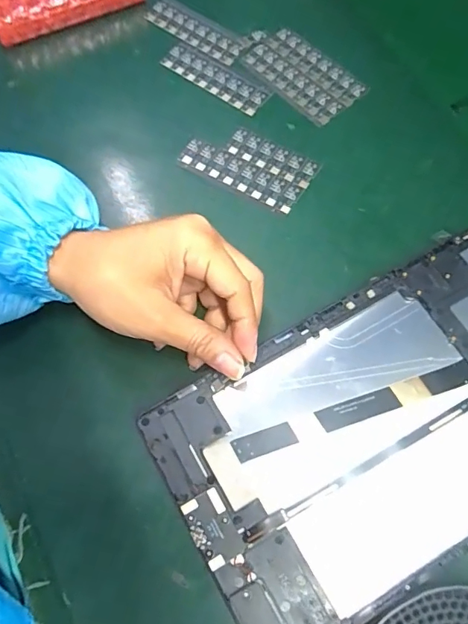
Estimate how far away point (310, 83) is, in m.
0.362
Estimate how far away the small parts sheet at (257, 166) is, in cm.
33.8
